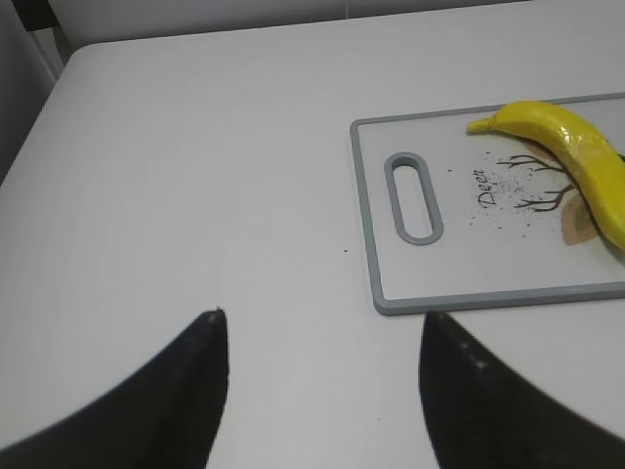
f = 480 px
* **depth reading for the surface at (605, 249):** 383 millimeters
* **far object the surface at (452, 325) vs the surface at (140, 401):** The surface at (452, 325)
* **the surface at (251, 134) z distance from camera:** 518 millimeters
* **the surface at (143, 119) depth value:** 550 millimeters
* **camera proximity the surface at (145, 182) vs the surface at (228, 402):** The surface at (228, 402)
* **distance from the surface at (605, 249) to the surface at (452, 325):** 340 millimeters
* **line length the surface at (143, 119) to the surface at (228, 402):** 348 millimeters
